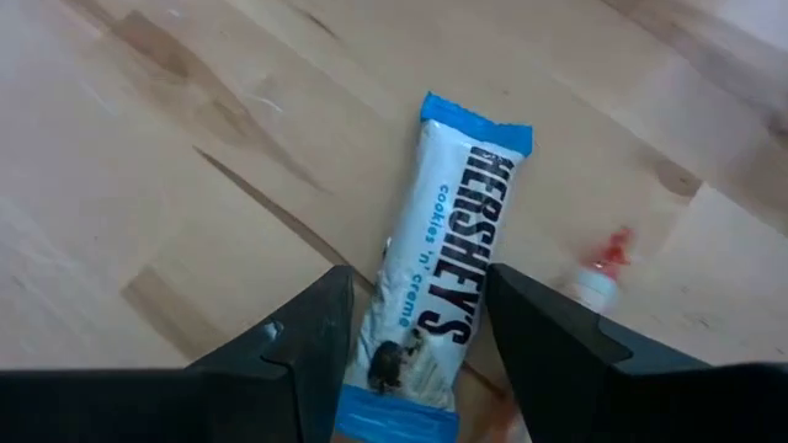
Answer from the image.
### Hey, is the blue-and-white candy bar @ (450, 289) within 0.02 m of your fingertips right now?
yes

